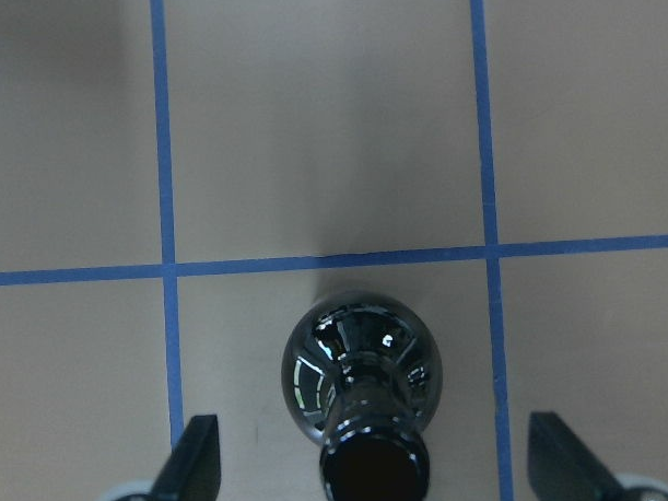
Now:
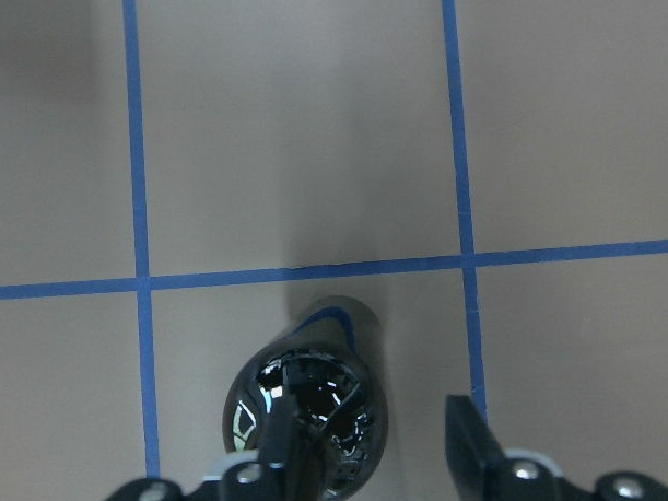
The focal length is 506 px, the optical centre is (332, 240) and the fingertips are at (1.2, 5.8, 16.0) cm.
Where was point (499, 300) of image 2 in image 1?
[522, 291]
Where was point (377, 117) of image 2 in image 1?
[403, 107]
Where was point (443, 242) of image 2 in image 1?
[468, 232]
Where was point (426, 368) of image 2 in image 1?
[450, 356]
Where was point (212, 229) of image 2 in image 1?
[238, 216]
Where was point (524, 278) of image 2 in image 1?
[548, 269]
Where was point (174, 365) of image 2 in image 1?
[200, 351]
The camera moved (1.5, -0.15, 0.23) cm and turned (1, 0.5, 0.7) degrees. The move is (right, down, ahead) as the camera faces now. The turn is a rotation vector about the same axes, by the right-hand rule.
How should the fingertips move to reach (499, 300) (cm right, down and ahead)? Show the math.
Match in image 1: (522, 291)
Lens distortion: small
Without the rotation = (522, 291) rotated by (-1, -0.5, -0.7) degrees = (518, 297)
Shift in x = 518 - 499 = 19 px
Pixels from centre = 518 - 332 = 186 px
Depth = (focal length × move right - pixels from centre × move ahead) / shift = (506 × 1.5 - 186 × 0.23) / 19 = (759 - 42.78) / 19 = 716.22 / 19 = 37.7 cm
Right of the camera = (x - centre x) × depth / focal length = (499 - 332) × 37.7 / 506 = 12.4 cm
Down from the camera = (y - centre y) × depth / focal length = (300 - 240) × 37.7 / 506 = 4.5 cm
Offset = (right, down, depth) - fingertips = (12.4, 4.5, 37.7) - (1.2, 5.8, 16.0) = (11.2, -1.3, 21.7) cm
Would closing now pinch that exact spot? no
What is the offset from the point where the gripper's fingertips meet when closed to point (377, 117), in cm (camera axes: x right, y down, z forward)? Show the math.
Match in image 1: (403, 107)
Lens distortion: small
Without the rotation = (403, 107) rotated by (-1, -0.5, -0.7) degrees = (397, 116)
Shift in x = 397 - 377 = 20 px
Pixels from centre = 397 - 332 = 65 px
Depth = (focal length × move right - pixels from centre × move ahead) / shift = (506 × 1.5 - 65 × 0.23) / 20 = (759 - 14.95) / 20 = 744.05 / 20 = 37.2 cm
Right of the camera = (x - centre x) × depth / focal length = (377 - 332) × 37.2 / 506 = 3.3 cm
Down from the camera = (y - centre y) × depth / focal length = (117 - 240) × 37.2 / 506 = -9.0 cm
Offset = (right, down, depth) - fingertips = (3.3, -9.0, 37.2) - (1.2, 5.8, 16.0) = (2.1, -14.8, 21.2) cm
Would closing now pinch that exact spot? no
